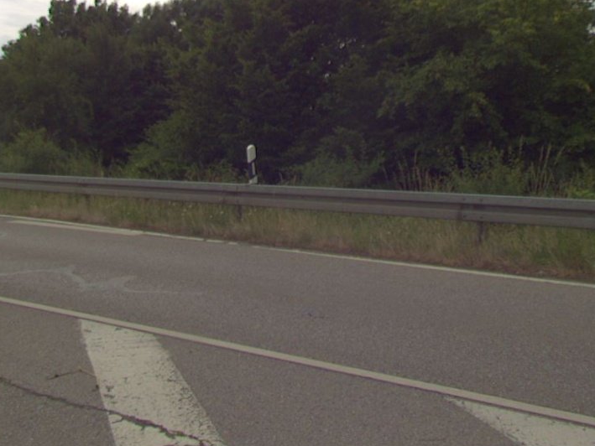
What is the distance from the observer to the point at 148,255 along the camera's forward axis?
10.3m

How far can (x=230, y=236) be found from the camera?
1185 centimetres

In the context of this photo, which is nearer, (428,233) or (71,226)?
(428,233)

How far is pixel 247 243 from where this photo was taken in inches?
449

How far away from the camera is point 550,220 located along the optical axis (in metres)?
9.40

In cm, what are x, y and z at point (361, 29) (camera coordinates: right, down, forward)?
(159, -474, 2087)

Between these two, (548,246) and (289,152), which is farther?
(289,152)

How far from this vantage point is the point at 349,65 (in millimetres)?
20511

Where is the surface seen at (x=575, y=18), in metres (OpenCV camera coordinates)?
(6.49, -4.67, 19.75)

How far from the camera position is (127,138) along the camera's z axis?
106 ft

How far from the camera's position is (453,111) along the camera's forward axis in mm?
18768

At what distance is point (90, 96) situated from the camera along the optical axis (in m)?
31.3

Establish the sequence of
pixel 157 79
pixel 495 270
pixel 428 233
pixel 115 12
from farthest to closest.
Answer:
pixel 115 12 > pixel 157 79 > pixel 428 233 > pixel 495 270

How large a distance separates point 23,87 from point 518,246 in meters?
21.2

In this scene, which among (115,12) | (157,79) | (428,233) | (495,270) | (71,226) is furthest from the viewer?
(115,12)

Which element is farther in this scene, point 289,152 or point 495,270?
point 289,152

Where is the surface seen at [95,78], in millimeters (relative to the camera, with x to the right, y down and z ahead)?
(-7890, -5428, 31715)

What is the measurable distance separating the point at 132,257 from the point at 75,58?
83.7 ft

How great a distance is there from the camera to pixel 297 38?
65.0ft

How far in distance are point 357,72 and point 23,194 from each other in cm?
789

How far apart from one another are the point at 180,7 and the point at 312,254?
3309 cm

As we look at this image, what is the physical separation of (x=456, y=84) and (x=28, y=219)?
368 inches

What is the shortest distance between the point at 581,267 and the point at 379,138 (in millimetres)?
11172
